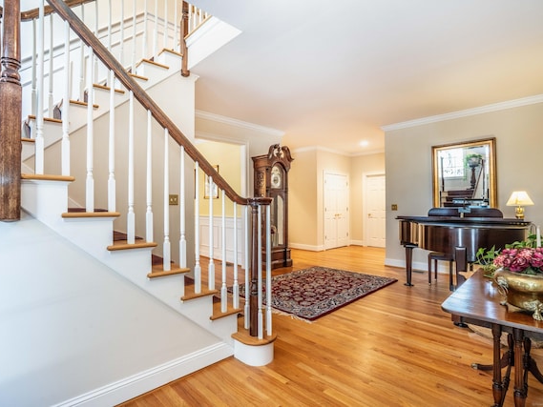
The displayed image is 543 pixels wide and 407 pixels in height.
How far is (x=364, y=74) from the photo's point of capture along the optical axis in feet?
10.1

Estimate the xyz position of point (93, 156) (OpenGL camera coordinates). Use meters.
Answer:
(-1.49, 0.39, -2.31)

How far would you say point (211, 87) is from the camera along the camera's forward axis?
3.35 meters

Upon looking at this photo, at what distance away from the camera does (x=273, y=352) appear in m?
2.07

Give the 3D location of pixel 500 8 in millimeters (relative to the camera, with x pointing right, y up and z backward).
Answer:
(1639, 1406, -2097)

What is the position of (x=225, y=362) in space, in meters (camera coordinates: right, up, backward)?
(-0.33, -1.12, -1.98)

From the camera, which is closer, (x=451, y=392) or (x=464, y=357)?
(x=451, y=392)

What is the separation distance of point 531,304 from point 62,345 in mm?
2163

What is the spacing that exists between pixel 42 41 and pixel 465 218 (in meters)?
3.74

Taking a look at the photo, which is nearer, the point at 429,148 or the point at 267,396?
the point at 267,396

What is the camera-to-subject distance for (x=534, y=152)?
3873 millimetres

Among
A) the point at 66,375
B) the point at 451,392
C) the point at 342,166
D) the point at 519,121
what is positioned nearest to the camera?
the point at 66,375

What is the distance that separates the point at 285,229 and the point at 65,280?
390 cm

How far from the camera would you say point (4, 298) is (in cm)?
126

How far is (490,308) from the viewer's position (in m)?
1.28

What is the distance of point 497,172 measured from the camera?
4.14m

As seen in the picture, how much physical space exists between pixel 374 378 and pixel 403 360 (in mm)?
346

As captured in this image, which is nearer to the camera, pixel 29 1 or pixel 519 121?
pixel 29 1

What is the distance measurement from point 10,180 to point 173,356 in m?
1.34

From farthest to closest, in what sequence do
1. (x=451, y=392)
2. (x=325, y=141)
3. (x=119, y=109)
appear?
(x=325, y=141), (x=119, y=109), (x=451, y=392)

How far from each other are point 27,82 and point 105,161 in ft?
3.70

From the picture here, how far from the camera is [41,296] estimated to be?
1346 mm

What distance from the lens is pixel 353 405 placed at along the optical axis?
158cm
